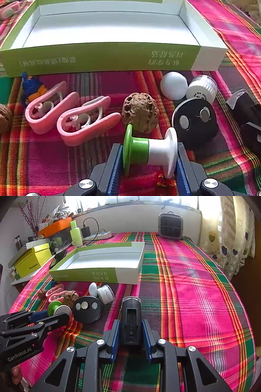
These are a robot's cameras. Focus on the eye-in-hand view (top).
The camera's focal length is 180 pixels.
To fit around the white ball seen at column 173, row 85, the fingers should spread 1.0 inches.
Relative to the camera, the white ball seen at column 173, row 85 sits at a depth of 6.2 inches.
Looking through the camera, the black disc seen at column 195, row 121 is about 5.4 inches away.
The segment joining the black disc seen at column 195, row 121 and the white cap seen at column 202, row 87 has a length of 1.3 inches.
